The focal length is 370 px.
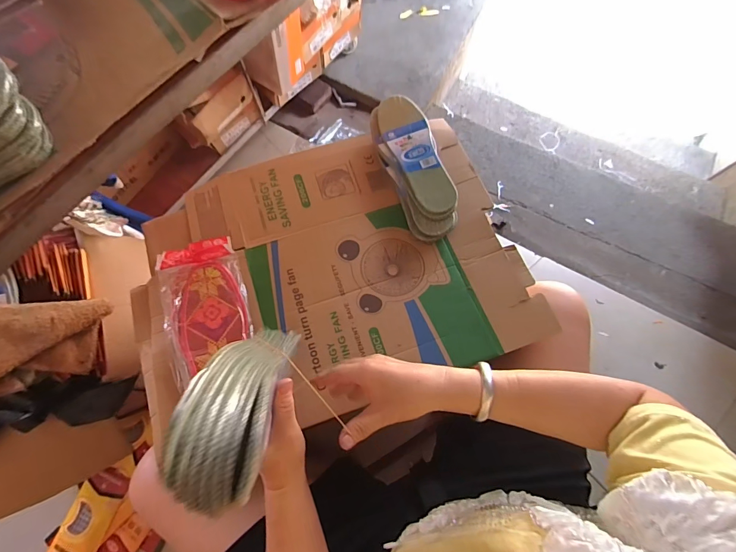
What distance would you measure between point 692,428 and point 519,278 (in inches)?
10.34

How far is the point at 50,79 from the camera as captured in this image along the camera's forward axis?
0.32 metres

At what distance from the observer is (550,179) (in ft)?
4.03

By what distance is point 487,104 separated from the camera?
5.127 feet

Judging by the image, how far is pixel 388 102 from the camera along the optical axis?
1.994 ft

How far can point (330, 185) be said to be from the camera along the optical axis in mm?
602

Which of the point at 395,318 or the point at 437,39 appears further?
the point at 437,39

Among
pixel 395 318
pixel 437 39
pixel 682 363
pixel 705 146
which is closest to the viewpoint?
pixel 395 318

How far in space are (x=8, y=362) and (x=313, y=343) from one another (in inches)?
18.71

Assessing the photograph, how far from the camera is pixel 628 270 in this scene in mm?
1097

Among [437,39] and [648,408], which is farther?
[437,39]

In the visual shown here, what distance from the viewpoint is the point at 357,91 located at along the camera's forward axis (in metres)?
1.29

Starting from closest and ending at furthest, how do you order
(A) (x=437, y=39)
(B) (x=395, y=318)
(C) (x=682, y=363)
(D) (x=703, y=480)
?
(D) (x=703, y=480) → (B) (x=395, y=318) → (C) (x=682, y=363) → (A) (x=437, y=39)

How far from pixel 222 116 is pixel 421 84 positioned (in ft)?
2.36

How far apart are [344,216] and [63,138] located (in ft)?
1.15

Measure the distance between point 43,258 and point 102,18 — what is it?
0.55 metres

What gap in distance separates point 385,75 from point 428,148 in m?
0.90

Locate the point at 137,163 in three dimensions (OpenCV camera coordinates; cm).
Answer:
(-60.4, -29.6, 97.5)

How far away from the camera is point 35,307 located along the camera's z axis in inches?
23.84

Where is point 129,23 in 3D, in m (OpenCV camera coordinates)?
(-0.213, -0.226, 0.333)

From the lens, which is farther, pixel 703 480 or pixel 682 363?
pixel 682 363

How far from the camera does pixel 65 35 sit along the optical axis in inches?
13.01

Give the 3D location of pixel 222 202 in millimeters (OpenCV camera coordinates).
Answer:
(-232, -117, 592)
